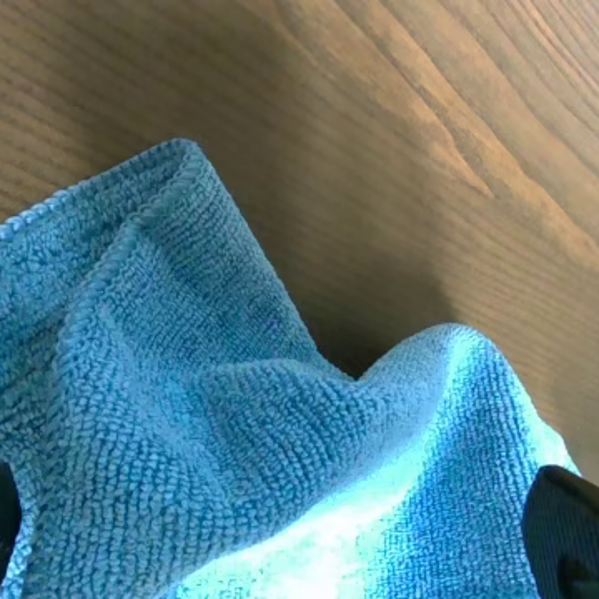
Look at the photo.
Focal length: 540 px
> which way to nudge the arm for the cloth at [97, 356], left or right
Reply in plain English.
left
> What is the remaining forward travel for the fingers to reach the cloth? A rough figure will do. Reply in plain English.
Close to 3cm.
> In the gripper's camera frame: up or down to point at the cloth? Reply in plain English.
The gripper should go up.
